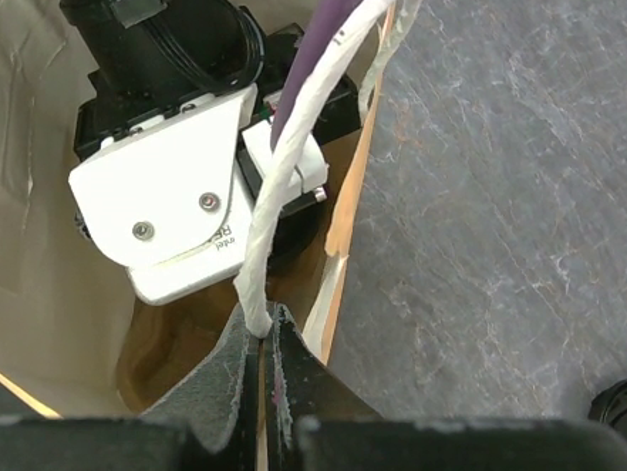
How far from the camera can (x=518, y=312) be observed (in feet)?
1.605

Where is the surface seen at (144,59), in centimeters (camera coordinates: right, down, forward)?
(-5.9, -6.2, 19.1)

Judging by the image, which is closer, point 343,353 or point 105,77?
point 105,77

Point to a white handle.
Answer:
[316, 110]

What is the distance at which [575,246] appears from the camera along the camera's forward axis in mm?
517

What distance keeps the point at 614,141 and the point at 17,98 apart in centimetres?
52.9

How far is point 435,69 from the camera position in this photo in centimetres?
52.2

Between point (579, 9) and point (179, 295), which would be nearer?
point (179, 295)

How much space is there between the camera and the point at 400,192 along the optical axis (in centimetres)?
48.7

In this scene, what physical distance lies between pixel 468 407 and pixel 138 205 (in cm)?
38.6

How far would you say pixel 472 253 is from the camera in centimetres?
49.1

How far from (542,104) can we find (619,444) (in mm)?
560

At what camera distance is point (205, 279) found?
154 mm

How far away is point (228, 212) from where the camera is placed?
0.502 feet

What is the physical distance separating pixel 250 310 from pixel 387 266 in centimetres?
35.8

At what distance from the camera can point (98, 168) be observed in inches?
5.87

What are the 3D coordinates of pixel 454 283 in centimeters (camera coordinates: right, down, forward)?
(11.8, 4.1, 48.1)

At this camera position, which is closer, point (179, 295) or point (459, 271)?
point (179, 295)
